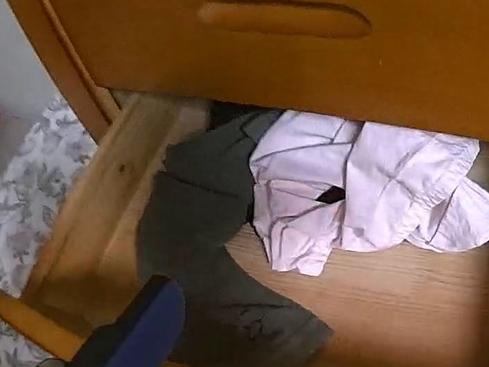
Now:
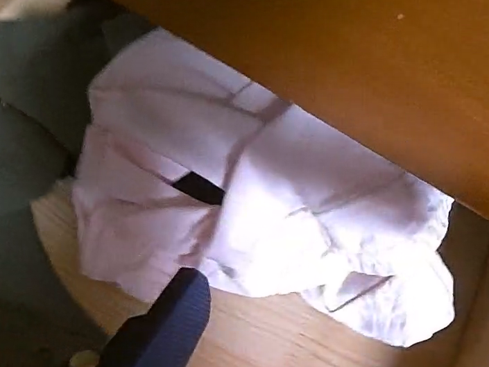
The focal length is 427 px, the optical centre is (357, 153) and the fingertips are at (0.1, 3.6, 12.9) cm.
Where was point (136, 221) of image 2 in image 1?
[299, 226]
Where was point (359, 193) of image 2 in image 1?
[410, 156]
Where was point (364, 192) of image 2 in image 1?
[413, 154]
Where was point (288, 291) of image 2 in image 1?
[400, 240]
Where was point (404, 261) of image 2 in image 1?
[450, 185]
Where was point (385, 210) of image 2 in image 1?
[427, 159]
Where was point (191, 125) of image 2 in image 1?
[314, 161]
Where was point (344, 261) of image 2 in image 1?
[422, 204]
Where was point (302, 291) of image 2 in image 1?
[407, 236]
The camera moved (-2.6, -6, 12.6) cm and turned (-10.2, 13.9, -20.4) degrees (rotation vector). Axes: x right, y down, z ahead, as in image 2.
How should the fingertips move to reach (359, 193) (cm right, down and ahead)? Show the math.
Match in image 1: (410, 156)
Lens distortion: small
With the camera's turn undone = (410, 156) rotated by (10.2, -13.9, 20.4) degrees = (317, 81)
Shift in y = 81 - 193 = -112 px
Pixels from centre = 81 - 153 = -72 px
Depth = (focal length × move down - pixels from centre × move ahead) / shift = (427 × (-6) - (-72) × 12.6) / (-112) = (-2562 - (-907.2)) / (-112) = -1654.8 / (-112) = 14.8 cm
Right of the camera = (x - centre x) × depth / focal length = (359 - 357) × 14.8 / 427 = 0.1 cm
Down from the camera = (y - centre y) × depth / focal length = (193 - 153) × 14.8 / 427 = 1.4 cm
From the fingertips = (right, down, depth) - fingertips = (0.1, 1.4, 14.8) - (0.1, 3.6, 12.9) = (0.0, -2.2, 1.9) cm
Between the fingers? no
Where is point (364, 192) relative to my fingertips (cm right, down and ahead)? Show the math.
Match in image 1: (413, 154)
Lens distortion: small
With the camera's turn undone = (413, 154) rotated by (10.2, -13.9, 20.4) degrees = (321, 80)
Shift in y = 80 - 192 = -112 px
Pixels from centre = 80 - 153 = -73 px
Depth = (focal length × move down - pixels from centre × move ahead) / shift = (427 × (-6) - (-73) × 12.6) / (-112) = (-2562 - (-919.8)) / (-112) = -1642.2 / (-112) = 14.7 cm
Right of the camera = (x - centre x) × depth / focal length = (364 - 357) × 14.7 / 427 = 0.2 cm
Down from the camera = (y - centre y) × depth / focal length = (192 - 153) × 14.7 / 427 = 1.3 cm
From the fingertips = (right, down, depth) - fingertips = (0.2, 1.3, 14.7) - (0.1, 3.6, 12.9) = (0.1, -2.3, 1.8) cm
Between the fingers? no
